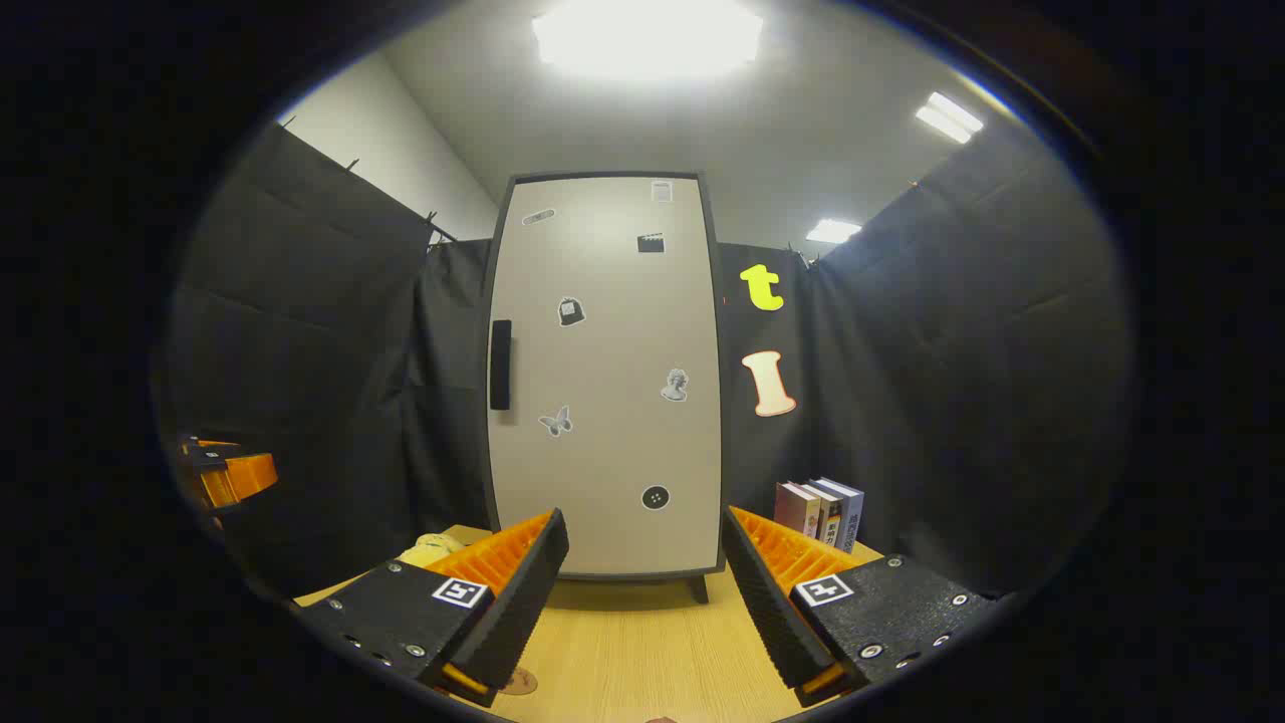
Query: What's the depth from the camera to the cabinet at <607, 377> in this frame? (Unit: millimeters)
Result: 469
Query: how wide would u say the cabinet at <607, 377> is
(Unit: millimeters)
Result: 350
